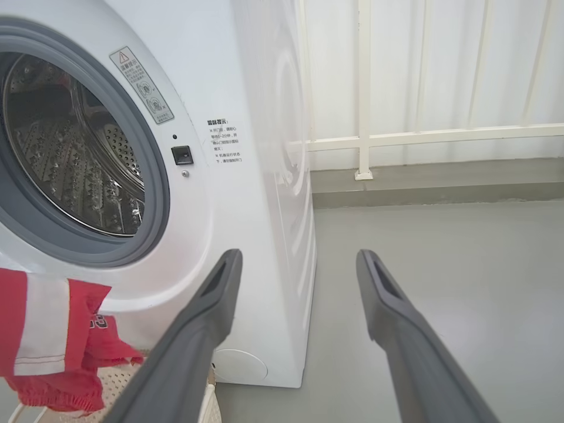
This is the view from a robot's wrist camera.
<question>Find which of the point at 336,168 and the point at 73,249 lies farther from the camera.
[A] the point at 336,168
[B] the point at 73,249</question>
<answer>A</answer>
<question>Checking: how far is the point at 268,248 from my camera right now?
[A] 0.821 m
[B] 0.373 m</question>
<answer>B</answer>
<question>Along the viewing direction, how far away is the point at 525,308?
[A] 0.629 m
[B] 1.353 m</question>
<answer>A</answer>
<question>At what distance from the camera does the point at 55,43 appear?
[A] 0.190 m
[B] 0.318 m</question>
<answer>B</answer>
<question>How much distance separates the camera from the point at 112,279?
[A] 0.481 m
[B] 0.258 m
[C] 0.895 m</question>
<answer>A</answer>
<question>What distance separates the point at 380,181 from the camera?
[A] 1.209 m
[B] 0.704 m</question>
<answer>A</answer>
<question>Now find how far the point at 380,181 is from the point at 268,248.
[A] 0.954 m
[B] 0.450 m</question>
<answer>A</answer>
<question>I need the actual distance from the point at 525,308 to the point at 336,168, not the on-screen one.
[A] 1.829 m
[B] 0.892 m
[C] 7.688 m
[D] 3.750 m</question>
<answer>B</answer>
